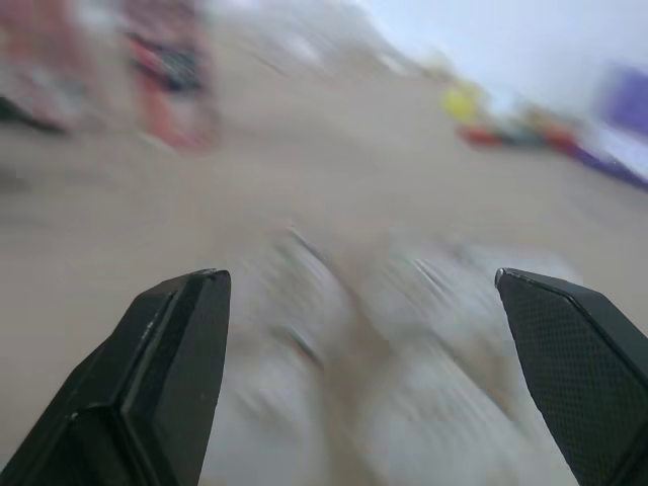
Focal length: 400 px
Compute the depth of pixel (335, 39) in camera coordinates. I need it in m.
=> The camera is 0.593 m from pixel (335, 39).
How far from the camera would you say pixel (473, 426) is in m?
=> That's 0.188 m.
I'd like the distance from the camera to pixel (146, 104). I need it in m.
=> Maybe 0.350 m.
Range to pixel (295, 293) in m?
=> I'd say 0.241 m.
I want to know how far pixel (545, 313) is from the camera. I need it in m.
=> Approximately 0.081 m.
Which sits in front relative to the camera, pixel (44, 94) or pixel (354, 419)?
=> It looks like pixel (354, 419) is nearer.
